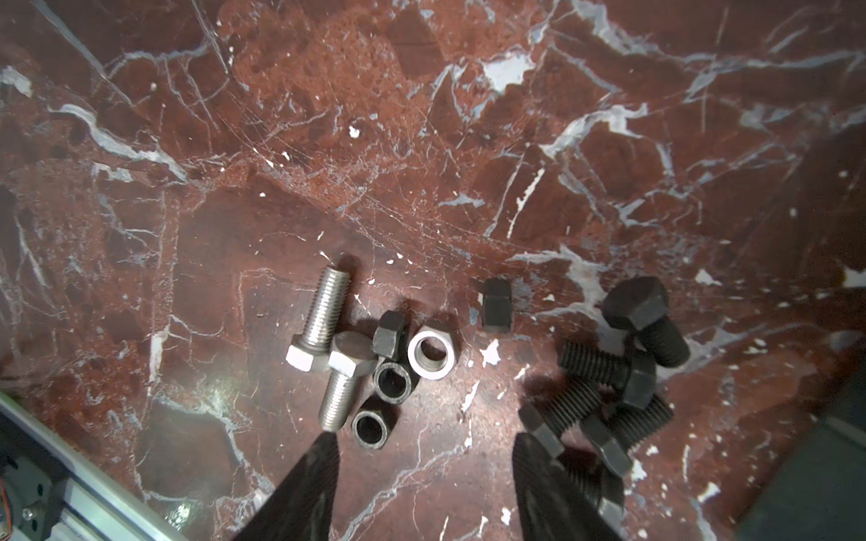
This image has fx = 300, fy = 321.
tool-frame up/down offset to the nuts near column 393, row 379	down: 3.3 cm
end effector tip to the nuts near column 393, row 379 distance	6.9 cm
